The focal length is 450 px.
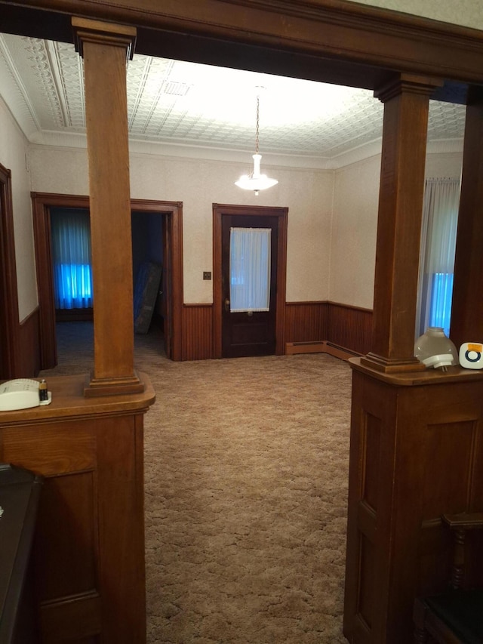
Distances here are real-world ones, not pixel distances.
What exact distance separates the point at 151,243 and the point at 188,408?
6244 millimetres

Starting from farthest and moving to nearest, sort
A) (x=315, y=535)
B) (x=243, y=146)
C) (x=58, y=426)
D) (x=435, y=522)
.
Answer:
(x=243, y=146) → (x=315, y=535) → (x=435, y=522) → (x=58, y=426)

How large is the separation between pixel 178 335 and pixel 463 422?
4.90 metres

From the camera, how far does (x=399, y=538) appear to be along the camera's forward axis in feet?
5.38

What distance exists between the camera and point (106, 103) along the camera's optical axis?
1.33 metres

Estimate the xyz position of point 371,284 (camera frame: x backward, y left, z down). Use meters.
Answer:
(-5.86, -1.71, -0.49)

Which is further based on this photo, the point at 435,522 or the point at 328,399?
the point at 328,399

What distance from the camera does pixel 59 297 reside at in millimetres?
10125

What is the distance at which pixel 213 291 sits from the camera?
20.9ft

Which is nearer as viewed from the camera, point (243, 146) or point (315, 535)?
point (315, 535)

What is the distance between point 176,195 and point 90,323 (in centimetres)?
493

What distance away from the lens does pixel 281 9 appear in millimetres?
1382

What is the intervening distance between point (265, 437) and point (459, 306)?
7.48ft

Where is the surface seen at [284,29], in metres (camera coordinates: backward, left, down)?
(-1.40, -0.13, -0.91)

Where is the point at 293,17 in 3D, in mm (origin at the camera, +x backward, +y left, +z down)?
(-1399, -164, -952)

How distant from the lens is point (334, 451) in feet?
11.7

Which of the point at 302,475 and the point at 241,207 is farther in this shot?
the point at 241,207

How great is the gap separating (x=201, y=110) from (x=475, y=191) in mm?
3433

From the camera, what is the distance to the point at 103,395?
1.41 metres

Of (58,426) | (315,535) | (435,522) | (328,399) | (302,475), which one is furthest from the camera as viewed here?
(328,399)

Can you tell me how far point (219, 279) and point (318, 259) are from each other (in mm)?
1586

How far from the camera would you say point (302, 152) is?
627 cm

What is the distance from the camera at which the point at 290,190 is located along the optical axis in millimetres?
6527
